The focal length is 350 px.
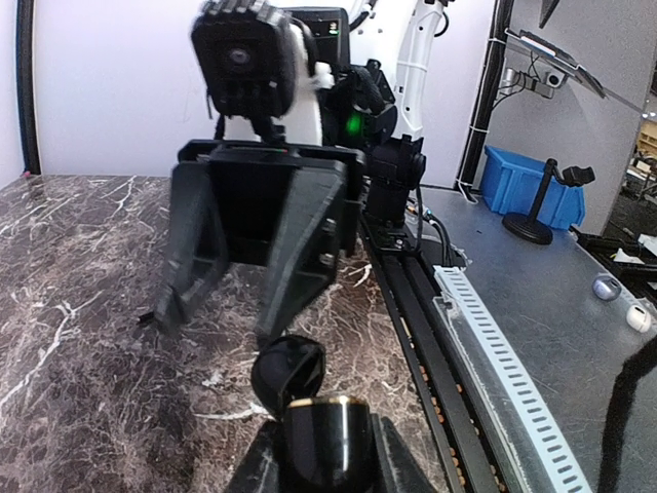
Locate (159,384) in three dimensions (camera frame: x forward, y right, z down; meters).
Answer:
(0.246, -0.128, 0.108)

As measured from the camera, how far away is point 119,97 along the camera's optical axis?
1.966 feet

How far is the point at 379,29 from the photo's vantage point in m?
0.275

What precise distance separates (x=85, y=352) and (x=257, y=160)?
0.239 meters

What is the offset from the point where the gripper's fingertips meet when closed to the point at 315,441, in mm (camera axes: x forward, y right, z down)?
(-23, -3, -12)

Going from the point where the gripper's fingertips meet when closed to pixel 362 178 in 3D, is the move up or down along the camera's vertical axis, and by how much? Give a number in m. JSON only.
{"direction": "up", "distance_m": 0.089}

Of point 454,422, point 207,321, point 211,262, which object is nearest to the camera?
point 211,262

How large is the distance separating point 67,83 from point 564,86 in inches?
52.23

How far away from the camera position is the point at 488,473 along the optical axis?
0.208 m

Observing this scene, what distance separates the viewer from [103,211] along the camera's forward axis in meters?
0.476

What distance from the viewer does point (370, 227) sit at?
51.7cm

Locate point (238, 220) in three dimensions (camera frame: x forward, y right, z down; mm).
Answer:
(187, -44, -15)

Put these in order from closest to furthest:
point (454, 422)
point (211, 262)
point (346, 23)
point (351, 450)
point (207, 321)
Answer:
point (351, 450) → point (211, 262) → point (346, 23) → point (454, 422) → point (207, 321)

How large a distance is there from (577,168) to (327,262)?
55.3 cm

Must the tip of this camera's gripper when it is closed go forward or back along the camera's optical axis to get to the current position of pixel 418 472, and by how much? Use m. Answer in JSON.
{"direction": "back", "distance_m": 0.030}

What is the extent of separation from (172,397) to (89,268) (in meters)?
0.216

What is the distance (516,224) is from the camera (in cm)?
60.3

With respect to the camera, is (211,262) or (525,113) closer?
(211,262)

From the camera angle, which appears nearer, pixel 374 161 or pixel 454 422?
pixel 454 422

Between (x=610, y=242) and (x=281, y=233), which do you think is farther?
(x=610, y=242)

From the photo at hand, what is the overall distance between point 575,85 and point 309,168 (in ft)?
3.768

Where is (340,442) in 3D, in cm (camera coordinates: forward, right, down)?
(6.9, 0.4, 4.2)

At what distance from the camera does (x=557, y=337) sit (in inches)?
13.71

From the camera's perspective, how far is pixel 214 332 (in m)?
0.308

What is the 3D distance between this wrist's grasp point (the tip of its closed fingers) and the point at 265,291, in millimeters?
57

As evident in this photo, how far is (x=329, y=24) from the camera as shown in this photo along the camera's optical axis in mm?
188

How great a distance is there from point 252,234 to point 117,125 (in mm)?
639
